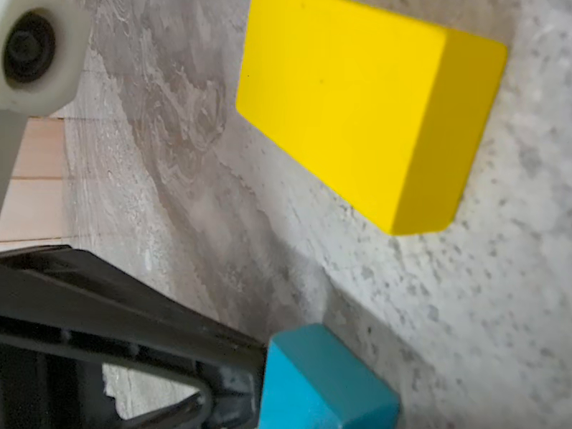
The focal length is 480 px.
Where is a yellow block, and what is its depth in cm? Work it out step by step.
Position in the image: (369, 88)
Endpoints: (332, 189), (383, 10)
Apparent size = sqrt((383 - 332)**2 + (189 - 10)**2) = 186 px
True size ~ 2.9 cm
Depth = focal length * true size / apparent size = 480 * 2.9 / 186 = 7.5 cm
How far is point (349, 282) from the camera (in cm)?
10.8
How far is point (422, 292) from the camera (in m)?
0.09
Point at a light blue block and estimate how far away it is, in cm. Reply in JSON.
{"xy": [331, 408], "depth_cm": 8.8}
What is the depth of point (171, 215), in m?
0.20
